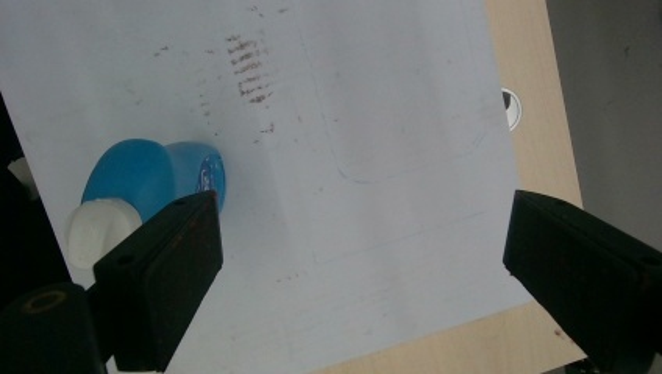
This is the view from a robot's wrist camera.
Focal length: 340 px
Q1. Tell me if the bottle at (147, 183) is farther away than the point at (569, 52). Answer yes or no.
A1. no

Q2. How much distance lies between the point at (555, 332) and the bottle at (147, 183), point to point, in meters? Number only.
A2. 0.489

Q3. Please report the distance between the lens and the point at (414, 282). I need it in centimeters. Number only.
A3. 39.3

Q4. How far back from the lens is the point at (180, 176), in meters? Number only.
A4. 0.228

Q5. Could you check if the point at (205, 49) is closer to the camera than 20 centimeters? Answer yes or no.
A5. no

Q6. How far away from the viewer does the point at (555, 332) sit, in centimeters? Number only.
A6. 42.5

